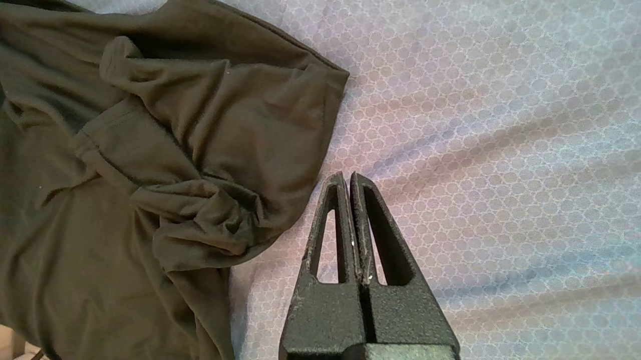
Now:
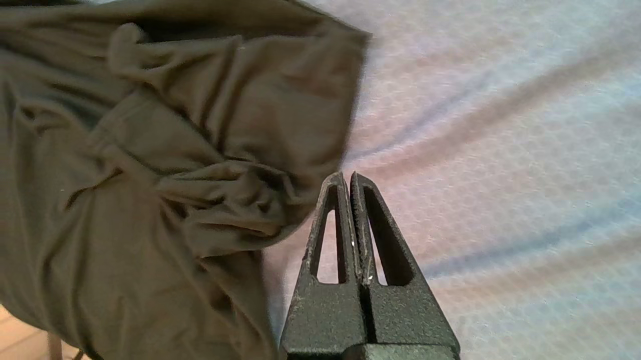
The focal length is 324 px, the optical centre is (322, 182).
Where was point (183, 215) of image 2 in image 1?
[157, 225]
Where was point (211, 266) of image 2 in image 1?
[177, 279]
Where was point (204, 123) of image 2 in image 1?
[185, 139]
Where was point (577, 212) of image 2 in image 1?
[527, 260]
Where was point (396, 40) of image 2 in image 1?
[372, 81]
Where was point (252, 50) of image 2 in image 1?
[238, 76]
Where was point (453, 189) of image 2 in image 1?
[415, 227]
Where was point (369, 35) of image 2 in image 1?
[348, 74]
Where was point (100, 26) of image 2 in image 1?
[96, 36]
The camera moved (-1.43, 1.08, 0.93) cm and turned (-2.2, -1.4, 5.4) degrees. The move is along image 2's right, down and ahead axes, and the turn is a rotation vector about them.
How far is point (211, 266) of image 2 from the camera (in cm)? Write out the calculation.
Same point in image 1: (177, 279)
Lens distortion: small
Without the rotation = (177, 279) rotated by (2.2, 1.4, -5.4) degrees = (197, 277)
Disparity in x = 197 − 211 = -14 px
Pixels from centre = 197 − 322 = -125 px
Depth = (focal length × move right − pixels from centre × move ahead) / disparity = (324 × (-1.43) − (-125) × 0.93) / (-14) = (-463.32 − (-116.25)) / (-14) = -347.07 / (-14) = 24.8 cm
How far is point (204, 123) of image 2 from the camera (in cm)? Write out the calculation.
Same point in image 1: (185, 139)
Lens distortion: small
Without the rotation = (185, 139) rotated by (2.2, 1.4, -5.4) degrees = (190, 139)
Disparity in y = 139 − 123 = 16 px
Pixels from centre = 139 − 182 = -43 px
Depth = (focal length × move down − pixels from centre × move ahead) / disparity = (324 × 1.08 − (-43) × 0.93) / 16 = (349.92 − (-39.99)) / 16 = 389.91 / 16 = 24.4 cm
